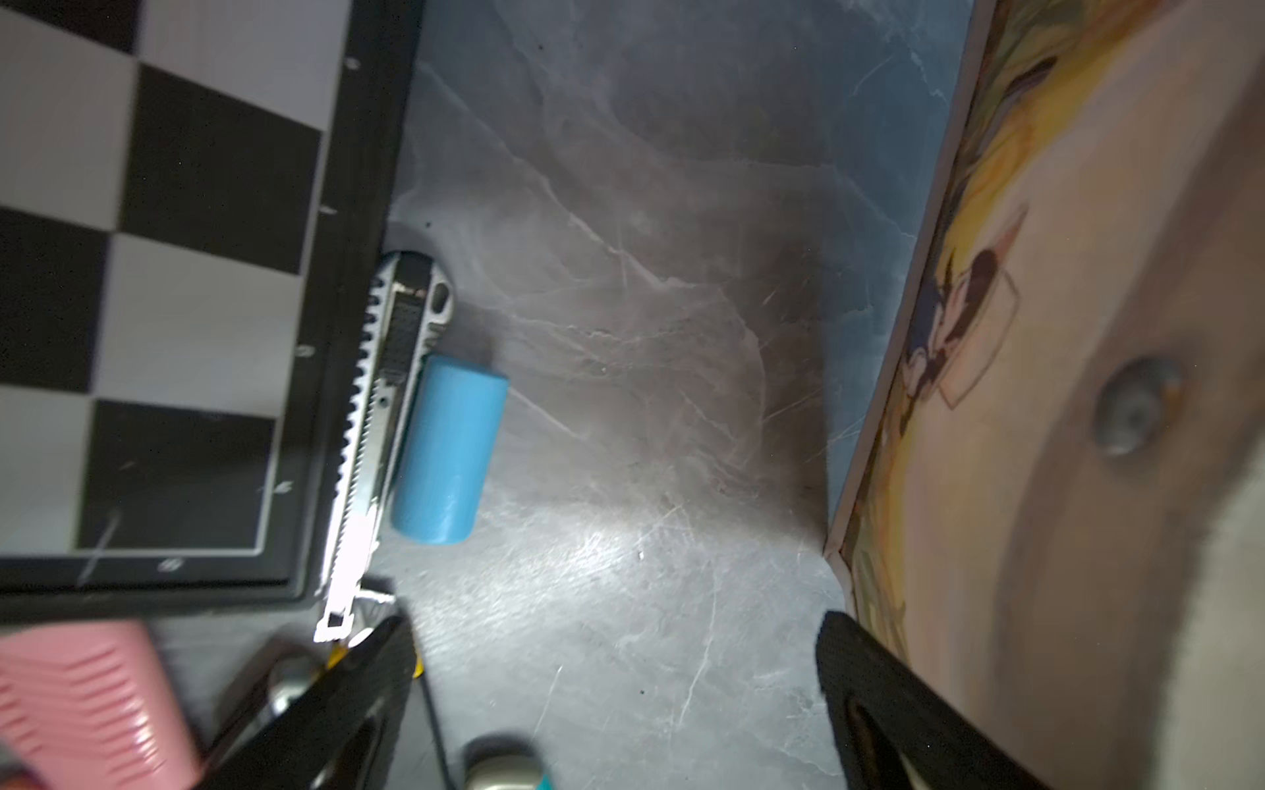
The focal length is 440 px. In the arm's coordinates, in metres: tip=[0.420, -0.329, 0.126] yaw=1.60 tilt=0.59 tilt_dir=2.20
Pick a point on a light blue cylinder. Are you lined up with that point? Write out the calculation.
Light blue cylinder: pixel (445, 456)
Going straight down, the gripper lands at: (501, 480)
Error right in the picture: about -0.024 m
Error up in the picture: about 0.020 m
Picture right, in the arm's axes = (cos(yaw), sin(yaw)) = (cos(1.60), sin(1.60)) = (-0.029, 1.000)
Picture up, in the arm's axes = (-sin(yaw), cos(yaw)) = (-1.000, -0.029)
Move = error right * picture right + error up * picture up = -0.024 * (-0.029, 1.000) + 0.020 * (-1.000, -0.029) = (-0.019, -0.025) m
Goal = tip + move = (0.420, -0.329) + (-0.019, -0.025) = (0.401, -0.354) m
Length of the move = sqrt((-0.019)^2 + (-0.025)^2) = 0.031 m
Lined up (within 0.02 m)? 0.031 >= 0.02, so no
